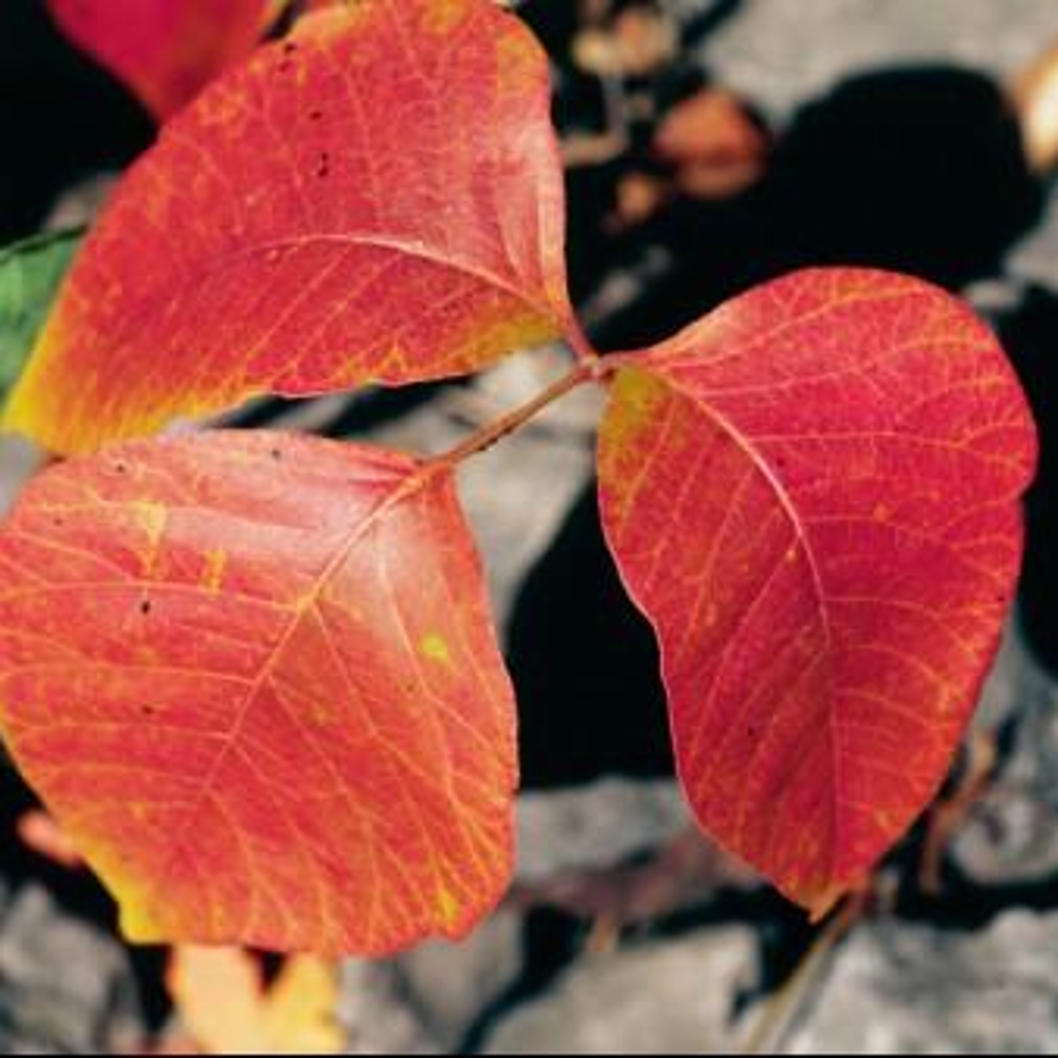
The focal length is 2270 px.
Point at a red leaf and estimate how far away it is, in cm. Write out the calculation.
Location: (818, 558)
Edge pixels: (806, 903), (831, 270)
Apparent span = √((831 - 806)² + (903 - 270)²) = 633 px
Real span ≈ 6.3 cm
Depth = focal length · real span / apparent span = 2270 · 6.3 / 633 = 22.6 cm
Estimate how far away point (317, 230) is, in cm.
23.9
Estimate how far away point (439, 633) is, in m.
0.226
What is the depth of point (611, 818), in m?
0.363
